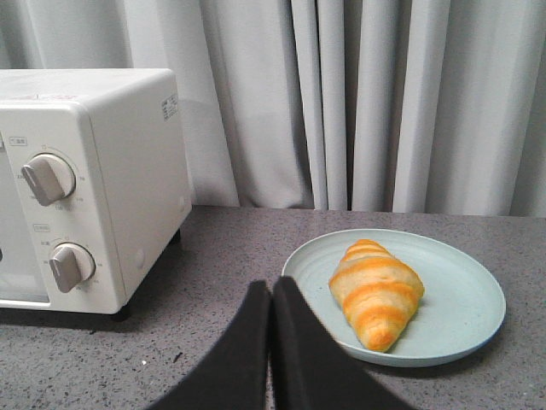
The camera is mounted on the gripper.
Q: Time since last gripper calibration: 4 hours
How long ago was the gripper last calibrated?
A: 4 hours ago
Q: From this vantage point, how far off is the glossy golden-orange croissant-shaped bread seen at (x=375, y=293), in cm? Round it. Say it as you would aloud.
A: thirty-six centimetres
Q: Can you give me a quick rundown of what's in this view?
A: A white appliance with two knobs sits on the left of a speckled grey surface, and a pale plate with a croissant-shaped item on it is to the right. Light grey curtains hang behind, and a dark pointed shape, likely part of the gripper, comes up from the bottom edge.
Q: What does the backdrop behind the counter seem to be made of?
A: Fabric, hanging in folds
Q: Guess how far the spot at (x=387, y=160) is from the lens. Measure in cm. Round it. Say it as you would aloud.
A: sixty-one centimetres
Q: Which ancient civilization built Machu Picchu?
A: The Inca built Machu Picchu in the 15th century.
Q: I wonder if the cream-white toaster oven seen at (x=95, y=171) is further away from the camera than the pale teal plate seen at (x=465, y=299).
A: nope
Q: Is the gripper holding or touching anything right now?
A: No, it doesn't appear to be holding anything.
